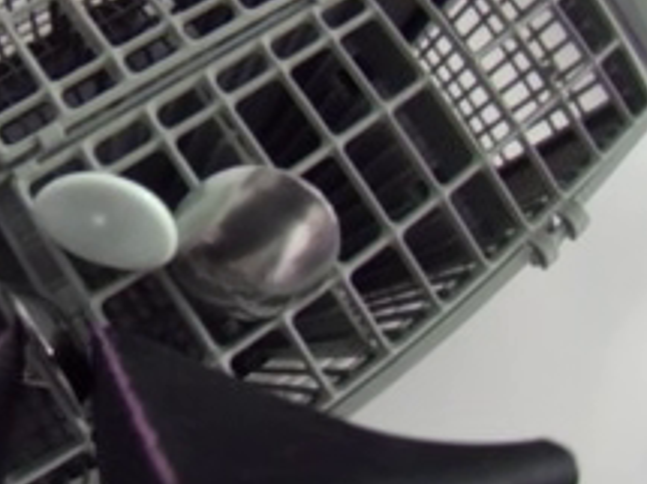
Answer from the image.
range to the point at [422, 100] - 14.9 cm
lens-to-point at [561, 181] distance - 15.9 cm
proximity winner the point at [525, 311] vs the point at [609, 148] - The point at [609, 148]
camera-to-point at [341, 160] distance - 13.7 cm
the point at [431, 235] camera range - 14.8 cm
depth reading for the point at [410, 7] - 15.7 cm
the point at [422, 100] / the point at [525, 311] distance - 16.4 cm
